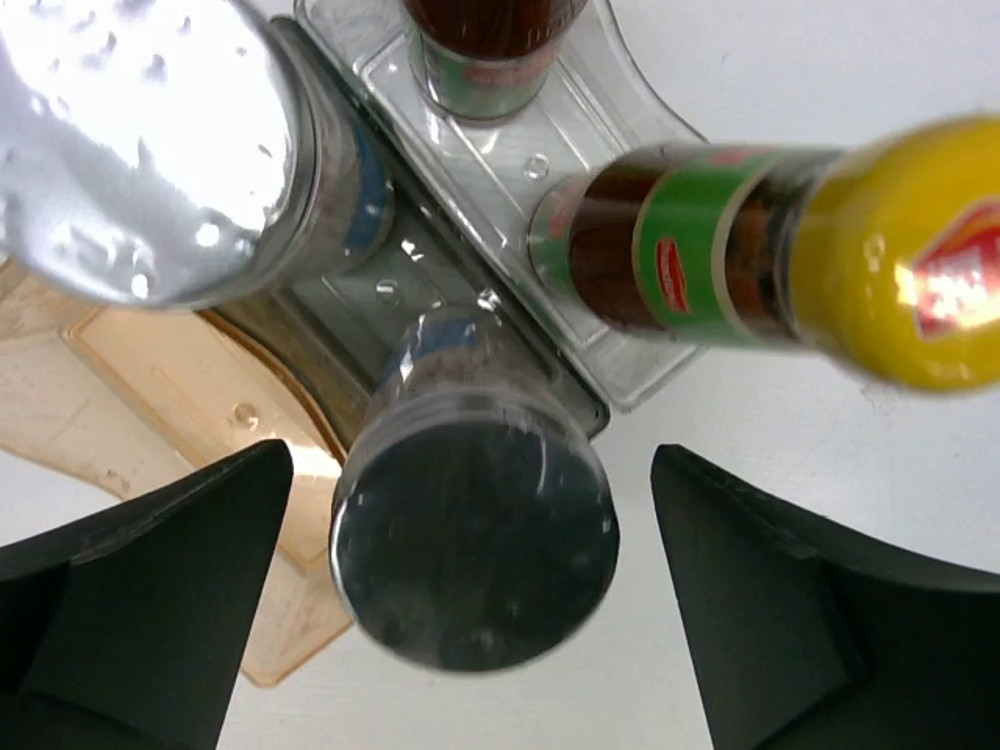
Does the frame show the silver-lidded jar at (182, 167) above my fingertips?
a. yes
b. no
a

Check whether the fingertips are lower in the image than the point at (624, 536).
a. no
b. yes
a

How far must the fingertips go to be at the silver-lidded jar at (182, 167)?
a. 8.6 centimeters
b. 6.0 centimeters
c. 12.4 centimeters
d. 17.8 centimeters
a

